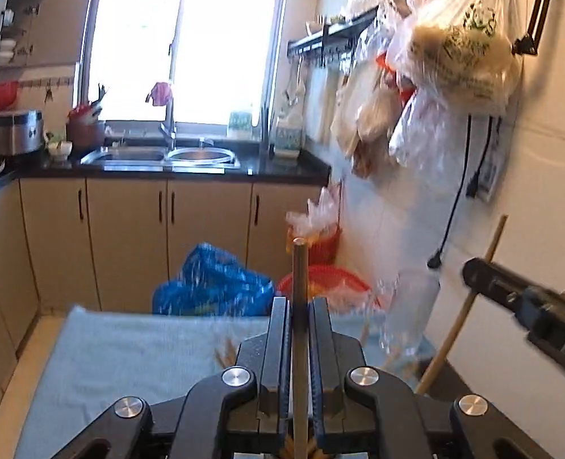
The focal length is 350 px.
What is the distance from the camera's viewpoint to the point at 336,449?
0.227 ft

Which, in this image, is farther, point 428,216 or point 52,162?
point 52,162

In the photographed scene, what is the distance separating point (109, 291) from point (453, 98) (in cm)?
160.7

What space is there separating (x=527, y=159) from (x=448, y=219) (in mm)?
272

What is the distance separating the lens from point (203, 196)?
1.471 meters

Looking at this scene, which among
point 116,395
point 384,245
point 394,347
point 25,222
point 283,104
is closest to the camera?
point 116,395

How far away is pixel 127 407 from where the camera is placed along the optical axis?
0.218 ft

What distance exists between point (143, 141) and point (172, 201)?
1.993ft

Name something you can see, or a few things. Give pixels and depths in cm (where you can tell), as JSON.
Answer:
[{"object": "wooden chopstick", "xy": [300, 270]}, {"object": "grey-blue towel", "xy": [121, 350], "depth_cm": 52.6}]

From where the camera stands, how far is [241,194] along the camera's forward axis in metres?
1.504

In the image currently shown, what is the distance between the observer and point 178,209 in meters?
1.463

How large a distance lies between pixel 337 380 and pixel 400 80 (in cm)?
83.1

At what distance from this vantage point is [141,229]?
1.456 metres

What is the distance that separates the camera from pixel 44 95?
155.2 centimetres

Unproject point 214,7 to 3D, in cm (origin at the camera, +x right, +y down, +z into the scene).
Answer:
(-41.5, -129.0, 171.3)

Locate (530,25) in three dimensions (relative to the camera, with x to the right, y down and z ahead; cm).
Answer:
(44.9, -37.0, 43.3)

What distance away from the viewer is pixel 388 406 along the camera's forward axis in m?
0.068

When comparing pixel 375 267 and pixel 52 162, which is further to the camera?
pixel 52 162
